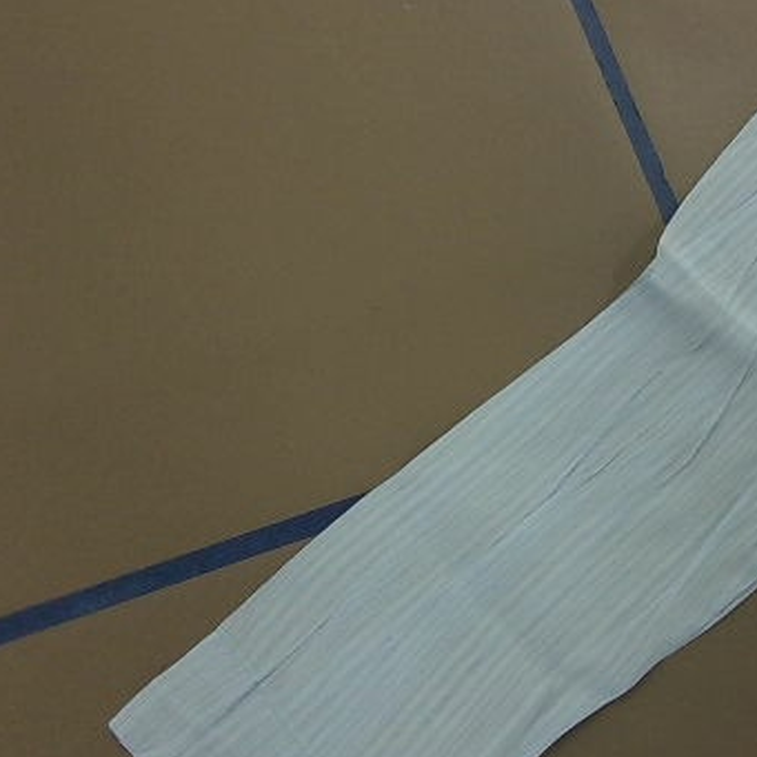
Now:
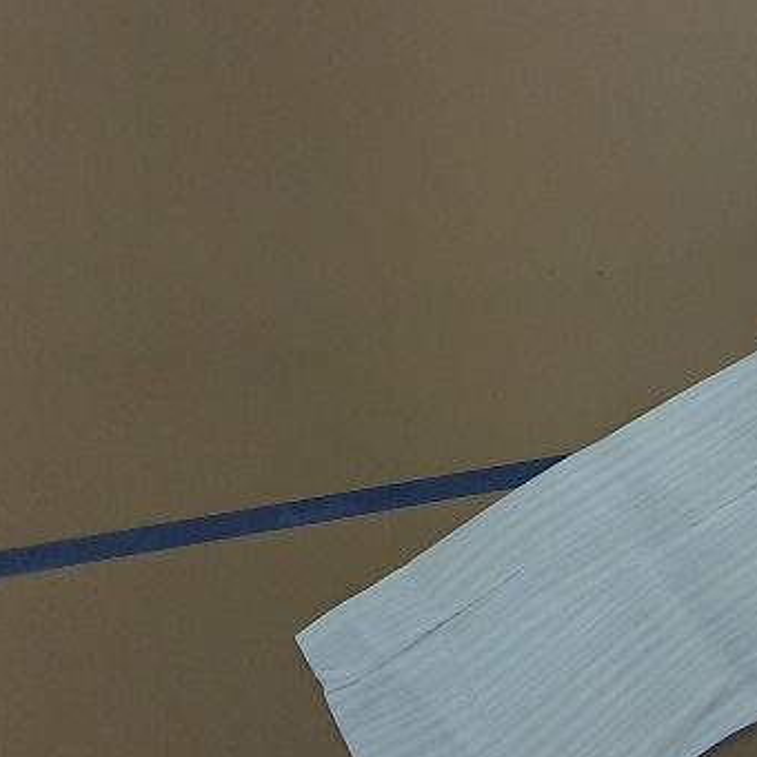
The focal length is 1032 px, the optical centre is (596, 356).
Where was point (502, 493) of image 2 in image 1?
[304, 543]
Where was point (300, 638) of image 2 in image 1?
[114, 724]
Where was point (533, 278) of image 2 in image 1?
[308, 323]
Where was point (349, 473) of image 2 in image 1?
[143, 549]
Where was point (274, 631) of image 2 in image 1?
[85, 722]
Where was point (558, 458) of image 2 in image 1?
[356, 498]
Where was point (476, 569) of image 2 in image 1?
[287, 622]
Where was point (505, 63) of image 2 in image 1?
[250, 112]
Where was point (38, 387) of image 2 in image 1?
out of view
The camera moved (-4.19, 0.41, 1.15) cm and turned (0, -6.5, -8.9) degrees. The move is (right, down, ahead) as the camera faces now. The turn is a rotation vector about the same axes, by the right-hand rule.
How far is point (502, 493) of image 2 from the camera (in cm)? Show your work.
Match in image 1: (304, 543)
Lens distortion: small
Corrected for the turn = (304, 543) rotated by (0, 6.5, 8.9) degrees = (402, 501)
Disparity in x = 402 - 502 = -100 px
Pixels from centre = 402 - 596 = -194 px
Depth = (focal length * move right - pixels from centre * move ahead) / disparity = (1032 * (-4.19) - (-194) * 1.15) / (-100) = (-4324.08 - (-223.1)) / (-100) = -4100.98 / (-100) = 41.0 cm
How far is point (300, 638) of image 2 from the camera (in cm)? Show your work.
Match in image 1: (114, 724)
Lens distortion: small
Corrected for the turn = (114, 724) rotated by (0, 6.5, 8.9) degrees = (202, 640)
Disparity in x = 202 - 300 = -98 px
Pixels from centre = 202 - 596 = -394 px
Depth = (focal length * move right - pixels from centre * move ahead) / disparity = (1032 * (-4.19) - (-394) * 1.15) / (-98) = (-4324.08 - (-453.1)) / (-98) = -3870.98 / (-98) = 39.5 cm
